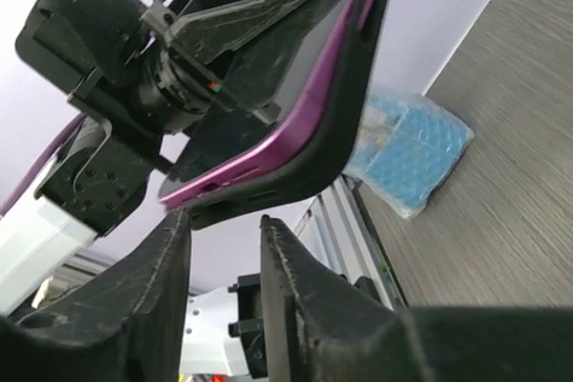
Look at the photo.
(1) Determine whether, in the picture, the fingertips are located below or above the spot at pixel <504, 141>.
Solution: below
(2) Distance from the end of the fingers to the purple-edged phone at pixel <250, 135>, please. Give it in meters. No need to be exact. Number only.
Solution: 0.03
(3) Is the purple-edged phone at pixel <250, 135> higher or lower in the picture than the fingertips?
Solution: higher
